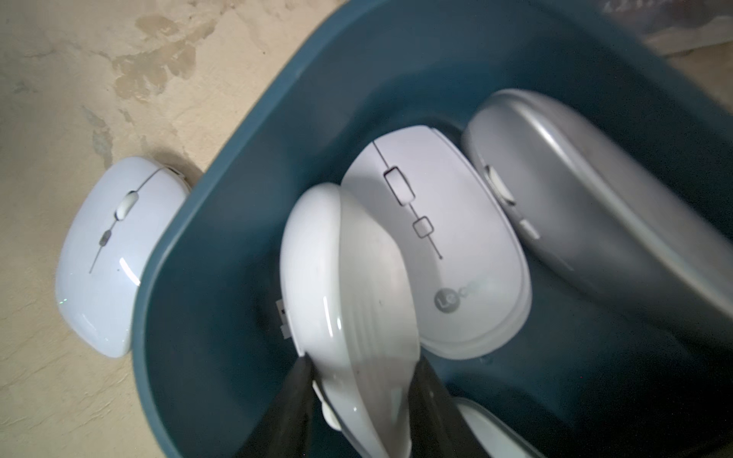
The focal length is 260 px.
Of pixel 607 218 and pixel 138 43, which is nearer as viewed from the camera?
pixel 607 218

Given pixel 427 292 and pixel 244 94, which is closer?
pixel 427 292

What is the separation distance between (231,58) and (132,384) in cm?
19.8

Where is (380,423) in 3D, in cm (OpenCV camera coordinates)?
(0.5, 5.5, 7.7)

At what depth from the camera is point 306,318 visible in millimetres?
85

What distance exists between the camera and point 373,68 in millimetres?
87

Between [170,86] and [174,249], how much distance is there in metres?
0.123

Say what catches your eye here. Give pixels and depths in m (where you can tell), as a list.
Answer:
- storage box [238,158]: 0.078 m
- silver-grey mouse [594,199]: 0.076 m
- grey logo [447,301]: 0.105 m
- tilted glossy white mouse [357,285]

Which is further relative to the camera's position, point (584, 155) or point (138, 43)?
point (138, 43)

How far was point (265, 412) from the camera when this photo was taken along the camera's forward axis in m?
0.069

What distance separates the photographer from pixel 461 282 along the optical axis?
0.104 m

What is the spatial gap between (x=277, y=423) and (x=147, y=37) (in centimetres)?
20.6

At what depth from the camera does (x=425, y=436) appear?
0.069m

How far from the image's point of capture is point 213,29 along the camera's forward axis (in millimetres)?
147

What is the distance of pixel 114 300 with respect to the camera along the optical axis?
13.6 centimetres

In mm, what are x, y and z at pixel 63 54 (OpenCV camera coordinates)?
(-190, -102, 163)

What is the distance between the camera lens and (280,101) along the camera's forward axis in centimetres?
7.6

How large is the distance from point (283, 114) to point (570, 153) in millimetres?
86
